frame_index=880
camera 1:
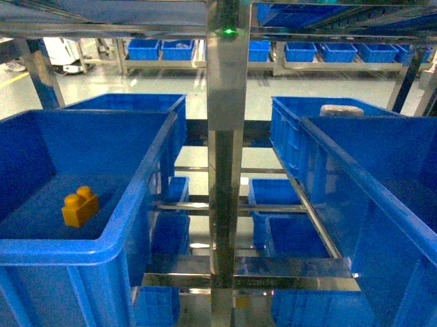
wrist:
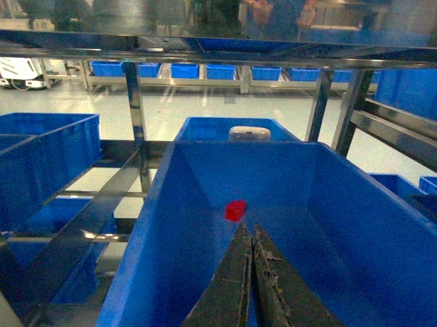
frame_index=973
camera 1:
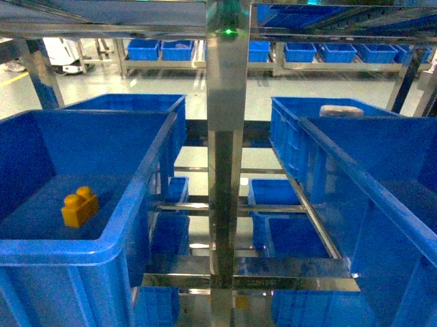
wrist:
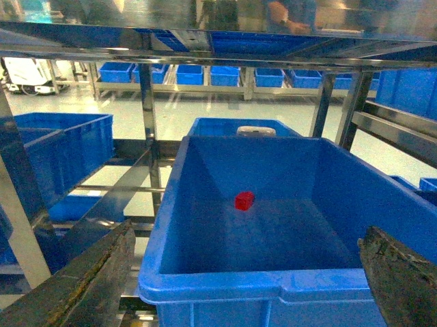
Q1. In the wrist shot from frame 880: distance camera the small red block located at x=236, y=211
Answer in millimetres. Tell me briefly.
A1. About 617 millimetres from the camera.

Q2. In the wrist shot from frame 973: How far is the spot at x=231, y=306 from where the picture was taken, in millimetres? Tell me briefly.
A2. I'd estimate 231 millimetres.

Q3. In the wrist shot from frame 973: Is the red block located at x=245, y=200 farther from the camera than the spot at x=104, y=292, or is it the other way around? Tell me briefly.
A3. the red block located at x=245, y=200

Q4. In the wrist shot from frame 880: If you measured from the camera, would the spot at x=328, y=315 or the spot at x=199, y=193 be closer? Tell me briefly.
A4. The spot at x=328, y=315 is nearer.

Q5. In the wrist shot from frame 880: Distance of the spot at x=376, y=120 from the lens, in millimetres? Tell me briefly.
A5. Roughly 817 millimetres.

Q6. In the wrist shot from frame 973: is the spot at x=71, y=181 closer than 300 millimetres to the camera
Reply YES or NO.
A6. NO.

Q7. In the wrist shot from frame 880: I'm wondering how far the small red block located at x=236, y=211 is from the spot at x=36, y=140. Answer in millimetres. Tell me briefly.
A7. Just about 481 millimetres.

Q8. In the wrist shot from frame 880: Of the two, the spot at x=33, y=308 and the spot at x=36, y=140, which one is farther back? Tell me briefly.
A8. Probably the spot at x=36, y=140.

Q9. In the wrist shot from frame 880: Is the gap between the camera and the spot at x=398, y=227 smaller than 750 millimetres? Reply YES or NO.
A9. YES.

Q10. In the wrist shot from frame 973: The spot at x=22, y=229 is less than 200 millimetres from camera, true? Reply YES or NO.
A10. NO.

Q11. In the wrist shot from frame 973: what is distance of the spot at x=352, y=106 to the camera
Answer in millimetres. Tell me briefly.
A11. The depth is 1005 millimetres.

